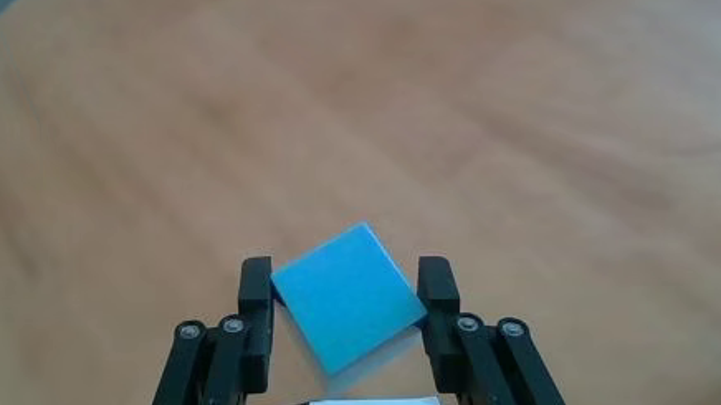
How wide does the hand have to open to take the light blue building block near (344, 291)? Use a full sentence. The real width of the light blue building block near (344, 291) is roughly 0.030 meters.
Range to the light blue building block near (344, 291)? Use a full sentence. The distance between the lens and the light blue building block near (344, 291) is 0.168 meters.
